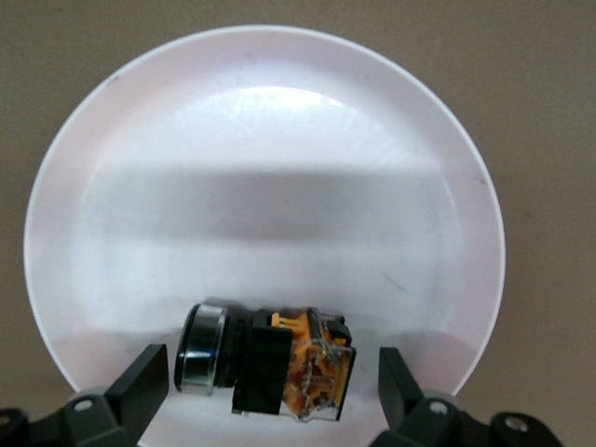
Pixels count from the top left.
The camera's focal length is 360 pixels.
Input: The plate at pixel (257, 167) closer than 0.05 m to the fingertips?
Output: No.
